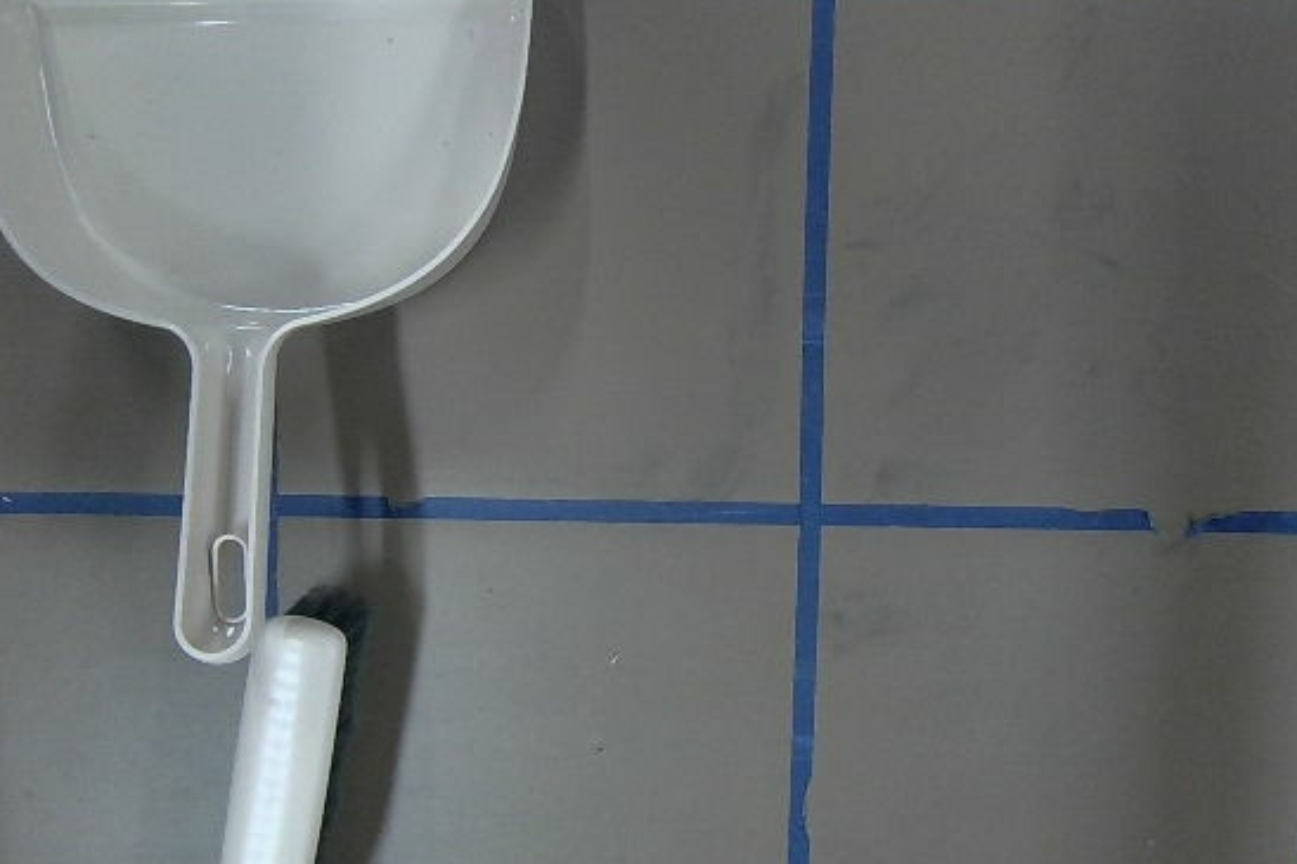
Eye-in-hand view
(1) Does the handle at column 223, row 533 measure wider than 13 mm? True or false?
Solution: true
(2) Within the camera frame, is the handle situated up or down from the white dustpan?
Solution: down
